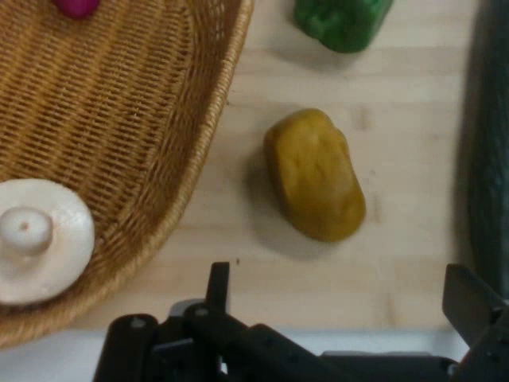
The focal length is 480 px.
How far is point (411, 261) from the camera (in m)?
0.337
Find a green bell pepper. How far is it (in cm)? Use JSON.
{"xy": [342, 19], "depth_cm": 35.3}
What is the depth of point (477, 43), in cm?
39.1
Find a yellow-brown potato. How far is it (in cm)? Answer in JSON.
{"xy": [316, 176], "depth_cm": 30.5}
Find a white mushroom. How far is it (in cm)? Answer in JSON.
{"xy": [36, 239], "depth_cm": 25.5}
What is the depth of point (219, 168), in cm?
35.3
